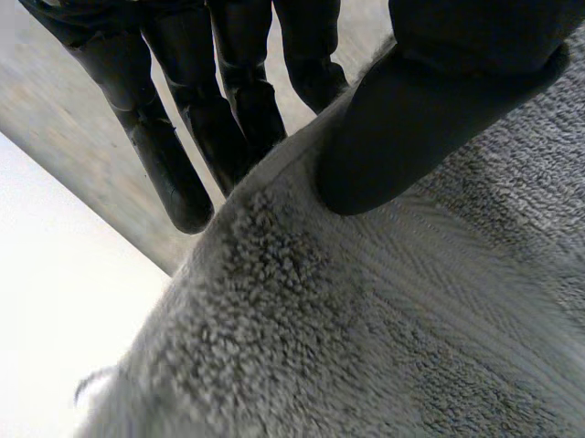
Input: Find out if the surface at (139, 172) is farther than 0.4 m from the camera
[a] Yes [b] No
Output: [a]
